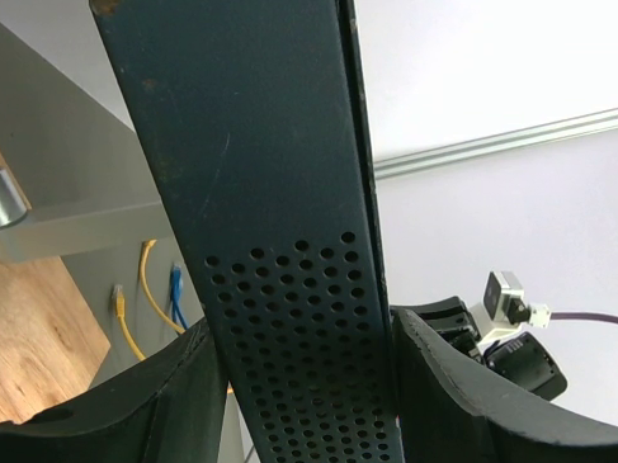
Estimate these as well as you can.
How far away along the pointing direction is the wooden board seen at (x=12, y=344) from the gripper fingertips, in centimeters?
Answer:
About 12.2 centimeters
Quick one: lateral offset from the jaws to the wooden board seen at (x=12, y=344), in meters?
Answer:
0.246 meters to the left
